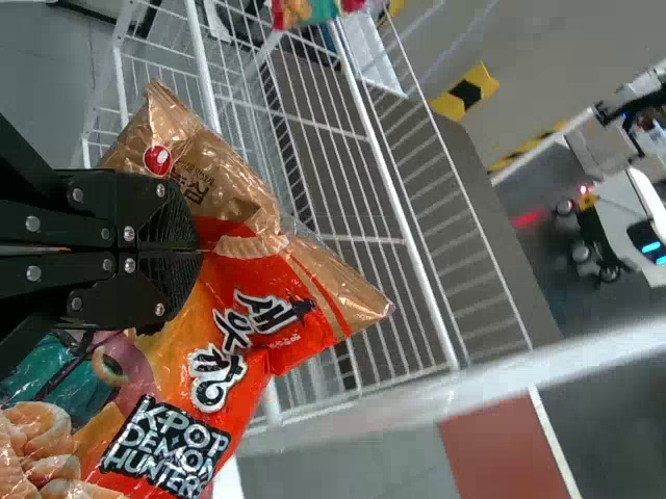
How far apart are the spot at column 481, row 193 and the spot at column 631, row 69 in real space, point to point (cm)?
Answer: 117.8 cm
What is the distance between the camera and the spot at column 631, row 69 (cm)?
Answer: 173.7 cm
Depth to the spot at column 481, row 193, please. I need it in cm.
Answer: 118.0 cm
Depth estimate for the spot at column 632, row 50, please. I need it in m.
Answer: 1.625 m
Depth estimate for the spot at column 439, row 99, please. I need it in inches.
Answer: 69.0 in
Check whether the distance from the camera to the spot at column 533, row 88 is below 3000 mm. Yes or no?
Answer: yes
